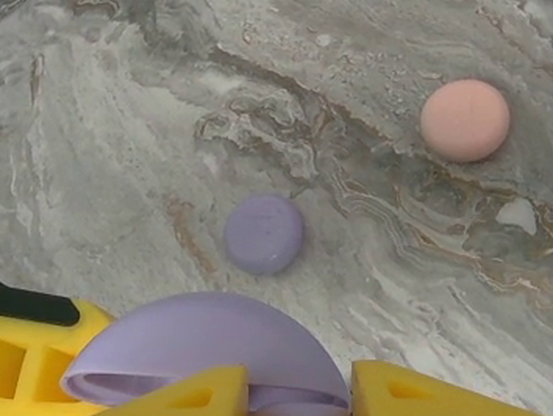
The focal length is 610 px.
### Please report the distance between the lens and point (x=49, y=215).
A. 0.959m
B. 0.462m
B. 0.462m

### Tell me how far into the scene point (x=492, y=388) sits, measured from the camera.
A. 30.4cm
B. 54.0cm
A. 30.4cm

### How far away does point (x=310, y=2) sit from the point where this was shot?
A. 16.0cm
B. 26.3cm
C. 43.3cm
C. 43.3cm

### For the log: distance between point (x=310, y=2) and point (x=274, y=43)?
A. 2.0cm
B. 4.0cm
B. 4.0cm

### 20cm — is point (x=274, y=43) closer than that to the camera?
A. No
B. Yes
A. No

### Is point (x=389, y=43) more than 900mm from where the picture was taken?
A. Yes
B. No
B. No

